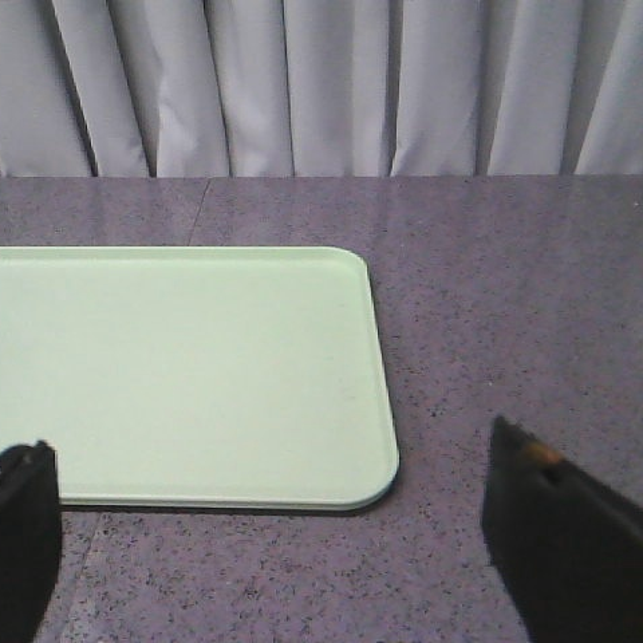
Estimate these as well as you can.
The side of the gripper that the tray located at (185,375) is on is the left.
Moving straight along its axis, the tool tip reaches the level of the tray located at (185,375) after 11.7 inches.
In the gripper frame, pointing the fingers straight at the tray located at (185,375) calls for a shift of 2.0 inches left and 5.0 inches down.
